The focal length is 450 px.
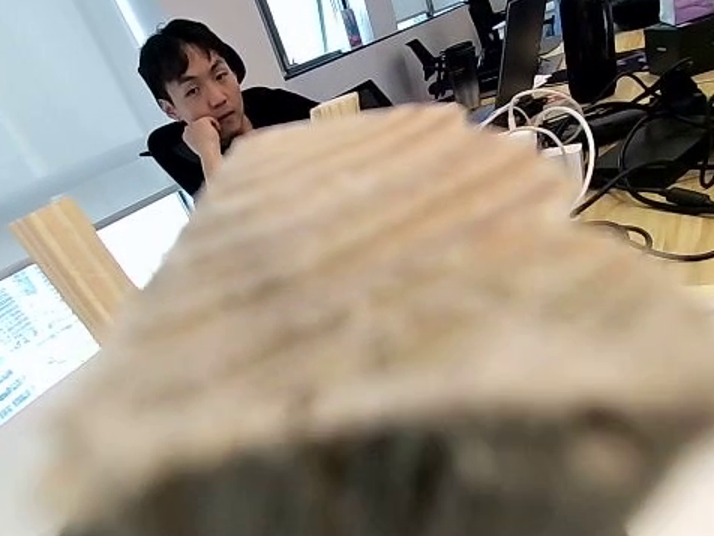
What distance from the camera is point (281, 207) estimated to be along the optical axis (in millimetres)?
67

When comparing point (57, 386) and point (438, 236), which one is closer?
point (438, 236)

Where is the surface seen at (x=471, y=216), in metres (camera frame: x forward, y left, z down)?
(0.062, -0.015, -0.007)

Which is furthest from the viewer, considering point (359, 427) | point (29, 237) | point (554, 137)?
point (554, 137)

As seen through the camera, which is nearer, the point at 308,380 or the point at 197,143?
the point at 308,380

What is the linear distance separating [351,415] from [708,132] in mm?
713

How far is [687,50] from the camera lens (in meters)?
0.900

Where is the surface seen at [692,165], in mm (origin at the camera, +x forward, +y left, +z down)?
(556, -396, -120)

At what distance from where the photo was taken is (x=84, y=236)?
25.9 cm

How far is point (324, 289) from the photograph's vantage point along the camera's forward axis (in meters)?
0.056

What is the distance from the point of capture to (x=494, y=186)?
6.8 centimetres

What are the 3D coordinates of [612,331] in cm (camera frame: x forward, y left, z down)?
(5.3, -2.9, 0.7)

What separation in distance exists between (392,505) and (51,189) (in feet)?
5.645

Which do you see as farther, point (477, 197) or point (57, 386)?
point (57, 386)

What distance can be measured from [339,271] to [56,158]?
173.0 centimetres

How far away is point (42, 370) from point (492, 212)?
176.6 cm

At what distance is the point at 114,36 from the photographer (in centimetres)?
161.6

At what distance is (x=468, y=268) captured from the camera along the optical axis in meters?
0.054

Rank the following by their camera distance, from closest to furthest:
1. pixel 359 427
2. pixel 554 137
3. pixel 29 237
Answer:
pixel 359 427 → pixel 29 237 → pixel 554 137

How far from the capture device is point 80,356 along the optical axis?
154.7 centimetres

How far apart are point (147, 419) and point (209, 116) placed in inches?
42.78

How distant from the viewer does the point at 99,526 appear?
0.165 ft
